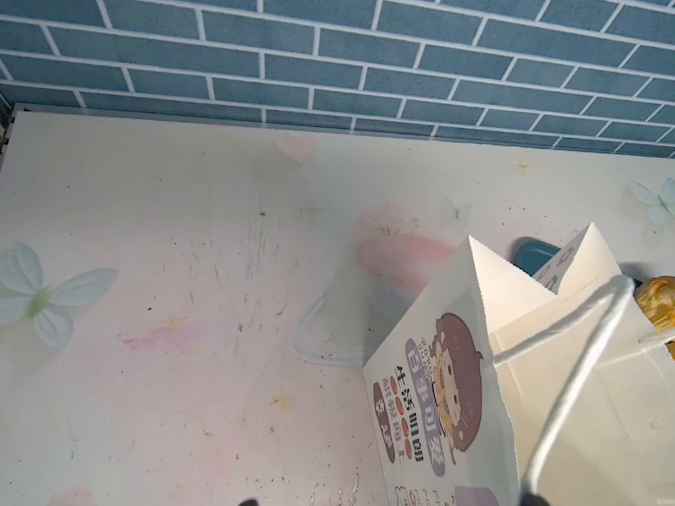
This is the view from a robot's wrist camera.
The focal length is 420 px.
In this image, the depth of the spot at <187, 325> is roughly 44 centimeters.
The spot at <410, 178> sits 57 centimeters from the camera.
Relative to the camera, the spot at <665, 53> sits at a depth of 52 centimeters.
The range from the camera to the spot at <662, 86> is 57 centimeters.
